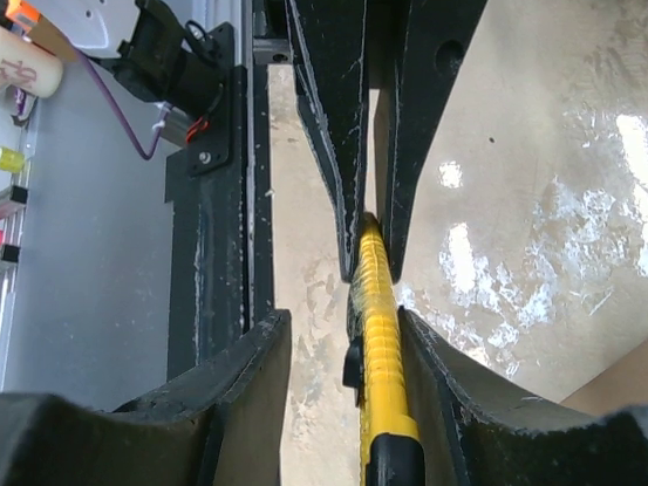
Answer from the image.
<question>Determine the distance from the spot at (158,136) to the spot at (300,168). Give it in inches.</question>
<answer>10.0 in</answer>
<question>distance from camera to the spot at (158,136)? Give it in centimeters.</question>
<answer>62.9 cm</answer>
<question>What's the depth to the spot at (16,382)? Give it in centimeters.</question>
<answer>71.0 cm</answer>
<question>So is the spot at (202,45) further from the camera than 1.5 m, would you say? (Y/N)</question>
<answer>N</answer>
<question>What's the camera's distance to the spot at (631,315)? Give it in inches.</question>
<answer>11.1 in</answer>
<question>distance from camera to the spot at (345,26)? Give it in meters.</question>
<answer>0.119 m</answer>
